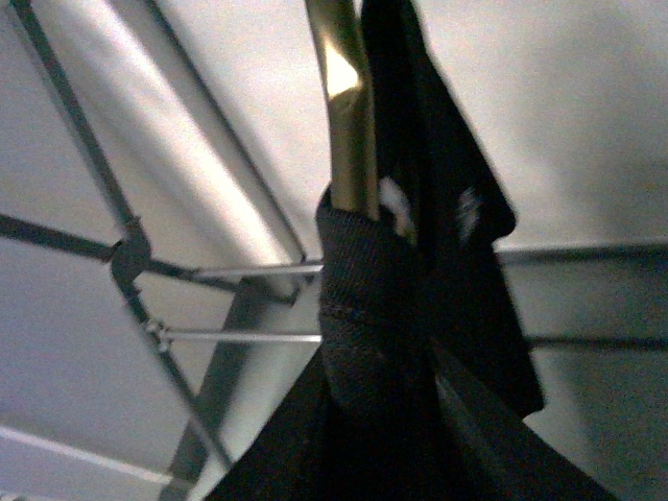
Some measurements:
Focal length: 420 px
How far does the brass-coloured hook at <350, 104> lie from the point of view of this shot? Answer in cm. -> 8.3 cm
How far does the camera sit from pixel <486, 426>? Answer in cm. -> 6.7 cm
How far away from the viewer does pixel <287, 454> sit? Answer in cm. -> 6.3 cm
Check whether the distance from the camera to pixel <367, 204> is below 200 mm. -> Yes
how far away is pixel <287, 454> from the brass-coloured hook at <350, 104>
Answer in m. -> 0.064 m
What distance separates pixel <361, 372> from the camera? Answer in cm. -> 7.3 cm
